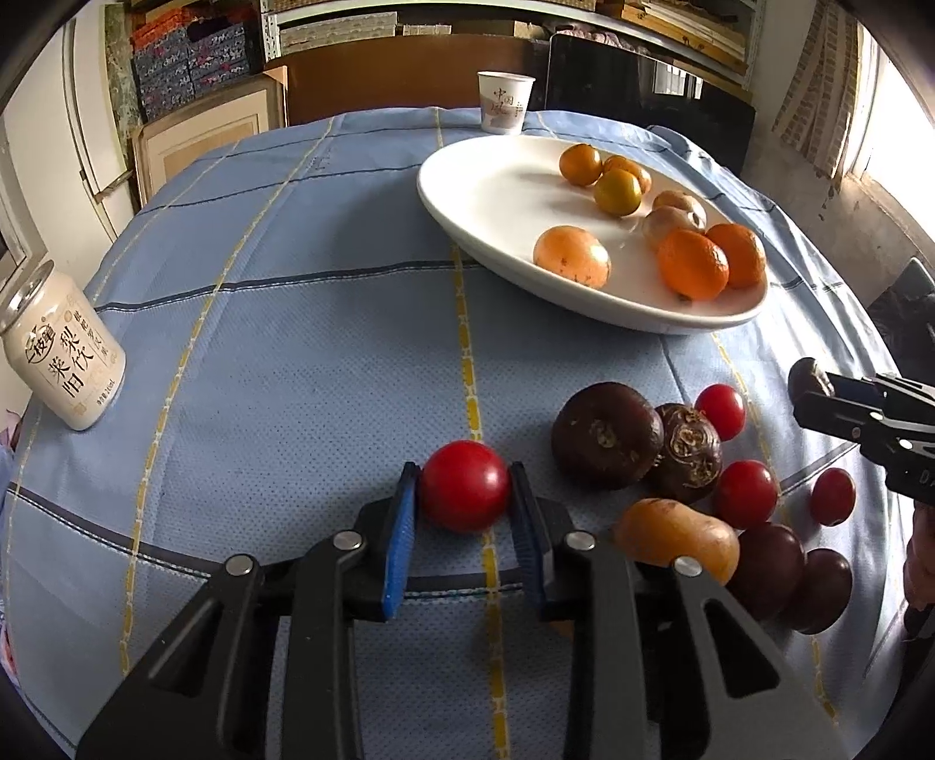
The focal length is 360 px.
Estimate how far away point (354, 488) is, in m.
0.128
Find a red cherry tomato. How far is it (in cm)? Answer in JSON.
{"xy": [466, 489], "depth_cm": 10.3}
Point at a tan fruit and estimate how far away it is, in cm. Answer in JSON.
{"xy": [678, 538], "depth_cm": 8.3}
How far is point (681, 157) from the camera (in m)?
0.418
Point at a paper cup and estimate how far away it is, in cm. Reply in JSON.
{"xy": [504, 103], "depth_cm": 34.0}
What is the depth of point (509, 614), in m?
0.104
